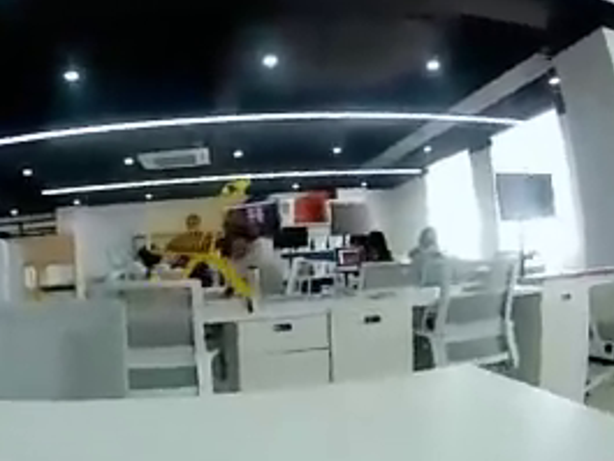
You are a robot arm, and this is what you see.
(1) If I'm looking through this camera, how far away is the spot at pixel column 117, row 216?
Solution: From where the picture was taken, the spot at pixel column 117, row 216 is about 502.3 centimeters away.
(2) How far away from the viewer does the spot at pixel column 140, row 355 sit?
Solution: Measured from the camera, the spot at pixel column 140, row 355 is 195.6 centimeters away.
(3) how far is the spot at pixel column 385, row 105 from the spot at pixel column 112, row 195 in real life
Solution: The vector from the spot at pixel column 112, row 195 to the spot at pixel column 385, row 105 has a length of 332.6 centimeters.
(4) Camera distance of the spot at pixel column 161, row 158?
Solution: The spot at pixel column 161, row 158 is at a depth of 499.5 centimeters.
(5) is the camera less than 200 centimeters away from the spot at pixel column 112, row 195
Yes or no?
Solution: no
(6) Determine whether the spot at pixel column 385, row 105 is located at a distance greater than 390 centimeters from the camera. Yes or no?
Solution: yes
